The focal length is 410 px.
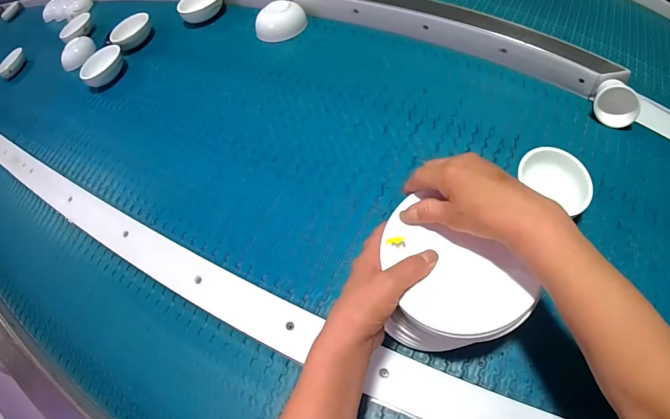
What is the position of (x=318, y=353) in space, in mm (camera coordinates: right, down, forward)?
(-15, 115, 317)

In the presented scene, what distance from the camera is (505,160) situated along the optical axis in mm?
534

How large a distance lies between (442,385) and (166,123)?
58.9 cm

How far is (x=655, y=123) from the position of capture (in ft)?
1.747

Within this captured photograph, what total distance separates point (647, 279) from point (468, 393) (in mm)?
288

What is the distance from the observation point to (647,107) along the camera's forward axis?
1.798 ft

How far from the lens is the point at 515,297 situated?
0.320m

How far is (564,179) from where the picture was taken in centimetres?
44.6

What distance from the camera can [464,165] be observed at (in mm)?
329

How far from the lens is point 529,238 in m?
0.281

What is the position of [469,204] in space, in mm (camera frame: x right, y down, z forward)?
(107, -5, 316)

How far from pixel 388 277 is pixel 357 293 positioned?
0.029 meters

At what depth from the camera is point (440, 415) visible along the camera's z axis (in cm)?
37.9

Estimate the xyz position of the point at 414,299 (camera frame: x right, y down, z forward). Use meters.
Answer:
(0.069, 0.078, 0.344)

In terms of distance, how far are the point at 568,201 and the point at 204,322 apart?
18.30 inches

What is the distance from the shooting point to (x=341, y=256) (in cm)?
49.1
